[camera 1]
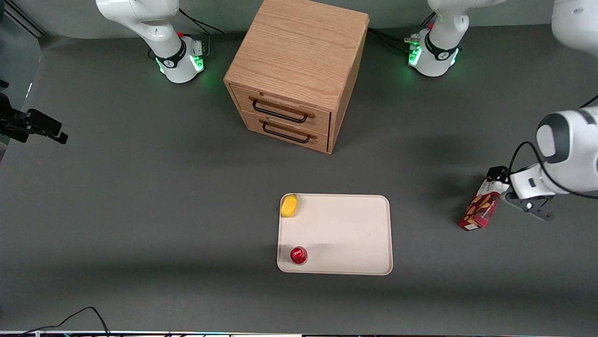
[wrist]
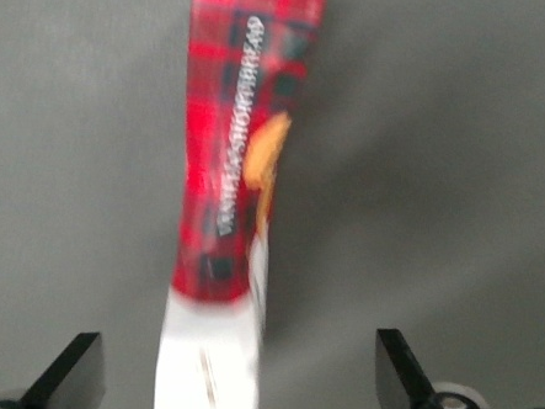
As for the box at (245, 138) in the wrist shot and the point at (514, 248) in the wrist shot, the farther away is the point at (514, 248) in the wrist shot.
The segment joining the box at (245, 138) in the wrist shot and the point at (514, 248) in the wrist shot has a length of 20 cm.
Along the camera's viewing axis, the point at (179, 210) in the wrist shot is 26 cm out.
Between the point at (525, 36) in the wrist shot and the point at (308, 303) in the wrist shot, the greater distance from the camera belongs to the point at (308, 303) in the wrist shot.
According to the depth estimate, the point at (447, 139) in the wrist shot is 25 cm from the camera.
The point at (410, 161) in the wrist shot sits 26 cm from the camera.
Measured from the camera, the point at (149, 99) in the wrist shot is 24 cm away.
